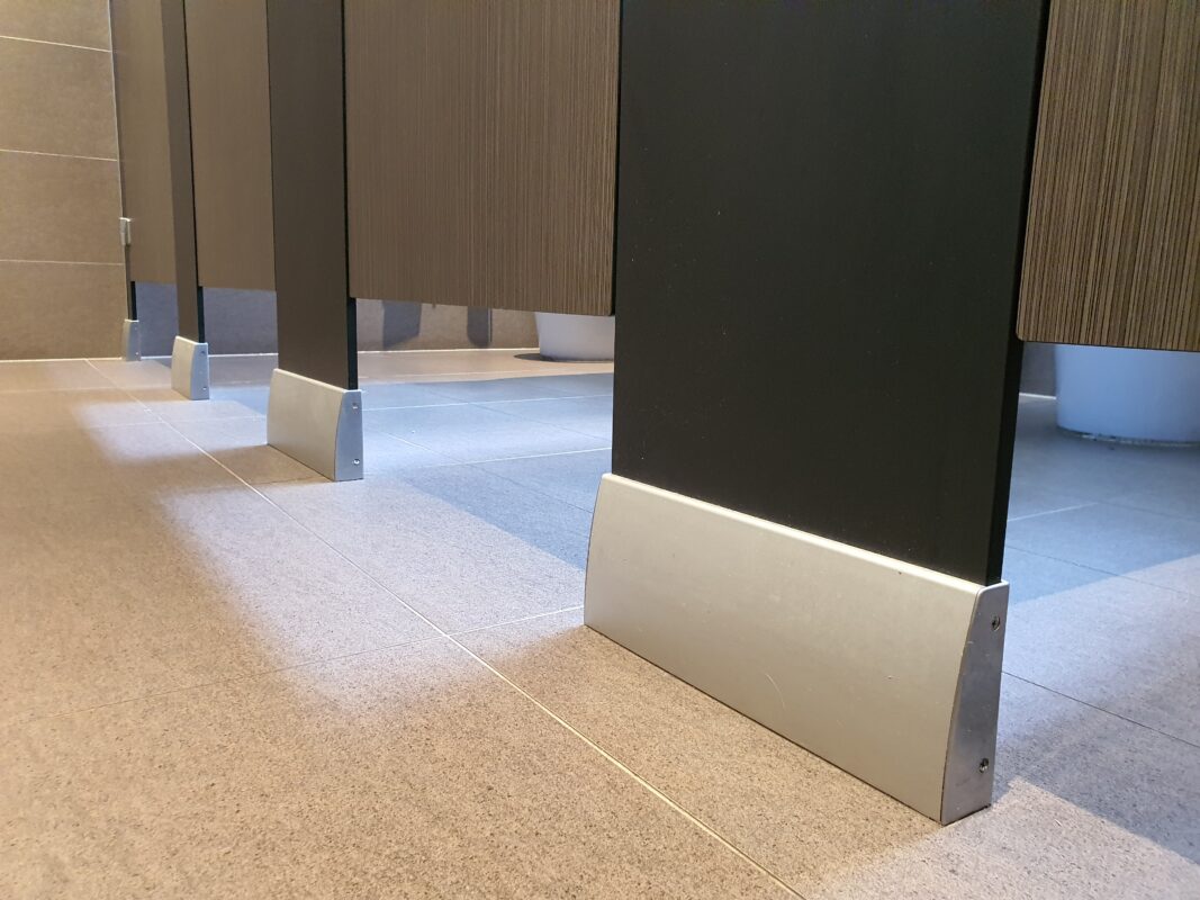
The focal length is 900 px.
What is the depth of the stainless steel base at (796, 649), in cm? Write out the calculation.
Opposite edges: (585, 596), (997, 711)
Physical size ≈ 26.9 cm
Size in the image = √((997 - 585)² + (711 - 596)²) = 428 px
Distance from the camera = focal length · physical size / size in the image = 900 · 26.9 / 428 = 56.6 cm
